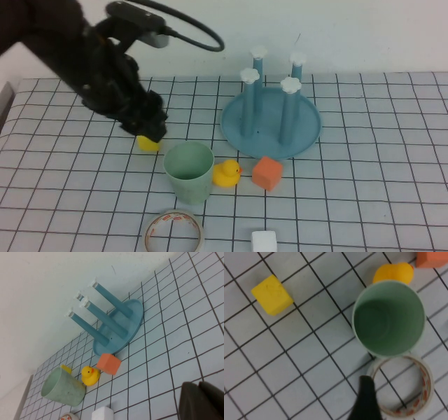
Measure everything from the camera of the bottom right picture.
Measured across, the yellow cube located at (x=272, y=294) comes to 1.5 inches.
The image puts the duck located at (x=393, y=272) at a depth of 10.8 inches.
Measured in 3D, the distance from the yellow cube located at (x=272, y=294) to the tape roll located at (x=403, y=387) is 8.8 inches.
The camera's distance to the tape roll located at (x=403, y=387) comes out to 12.3 inches.
